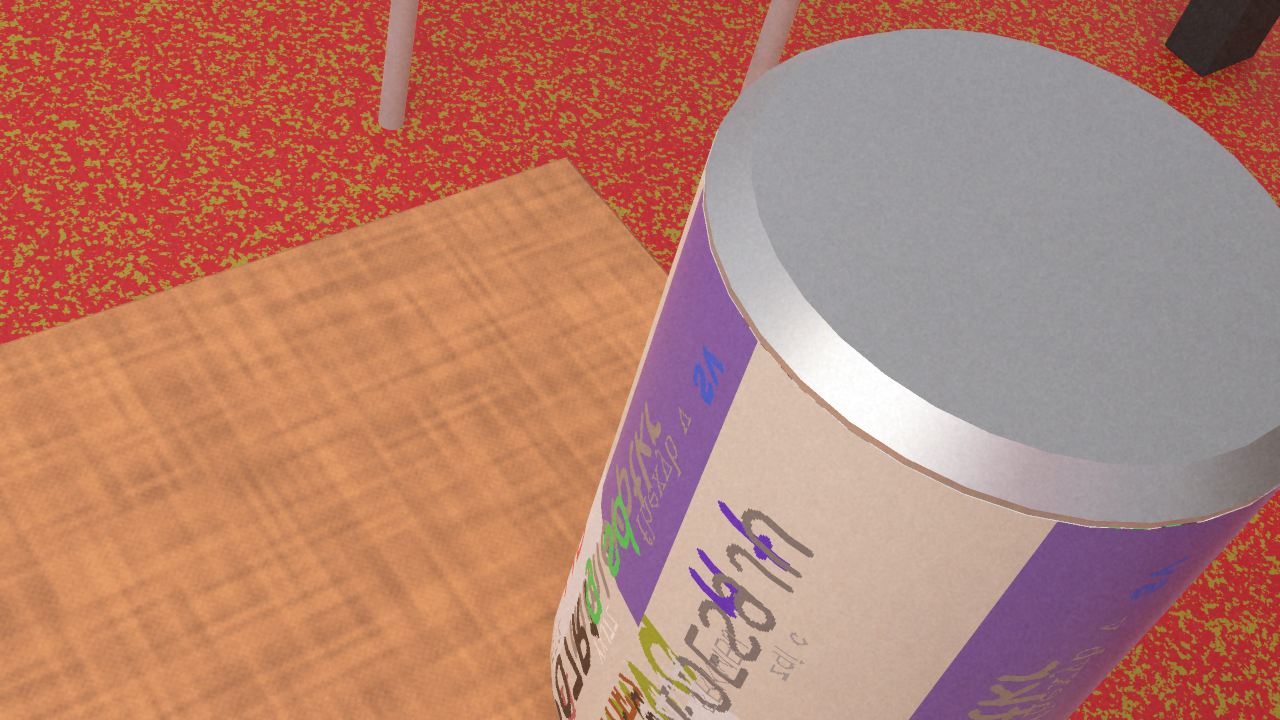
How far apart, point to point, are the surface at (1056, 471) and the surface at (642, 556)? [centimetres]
About 6.2 cm.
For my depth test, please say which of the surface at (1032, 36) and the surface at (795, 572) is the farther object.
The farther one is the surface at (1032, 36).
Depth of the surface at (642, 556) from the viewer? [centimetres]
Approximately 19.1 cm.
